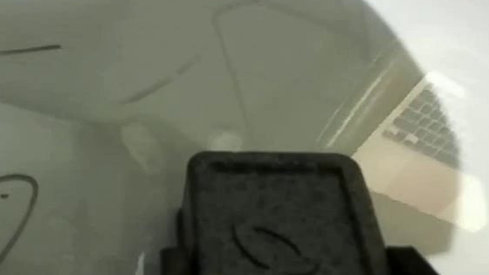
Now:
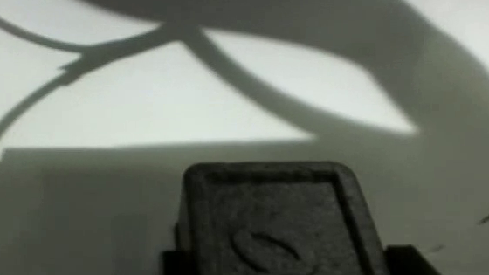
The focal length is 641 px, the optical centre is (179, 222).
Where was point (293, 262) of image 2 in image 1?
moved
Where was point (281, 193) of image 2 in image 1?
moved
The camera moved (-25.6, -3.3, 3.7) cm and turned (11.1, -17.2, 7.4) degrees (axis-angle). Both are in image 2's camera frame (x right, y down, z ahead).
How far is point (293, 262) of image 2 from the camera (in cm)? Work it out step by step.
In image 1: it moved, so can't triangulate
Depth by eye ≈ 15.4 cm
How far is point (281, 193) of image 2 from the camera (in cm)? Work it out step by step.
In image 1: it moved, so can't triangulate
Depth by eye ≈ 16.9 cm
